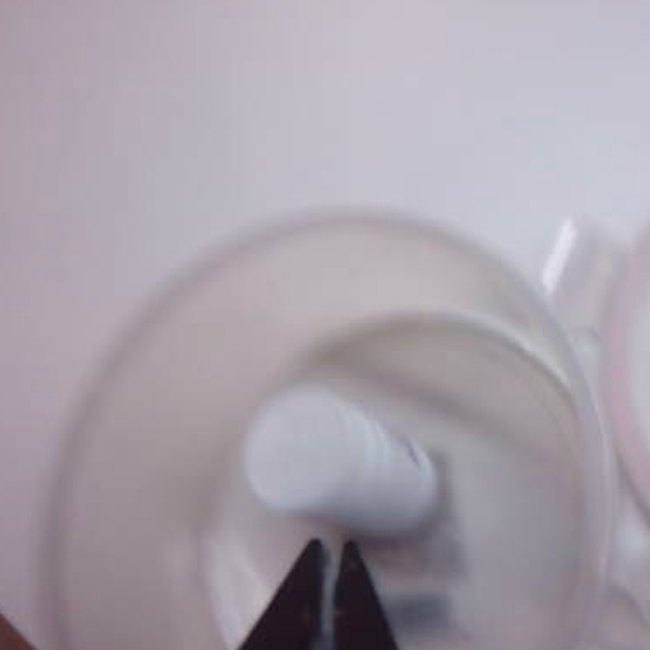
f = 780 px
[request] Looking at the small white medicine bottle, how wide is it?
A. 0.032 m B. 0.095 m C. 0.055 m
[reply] A
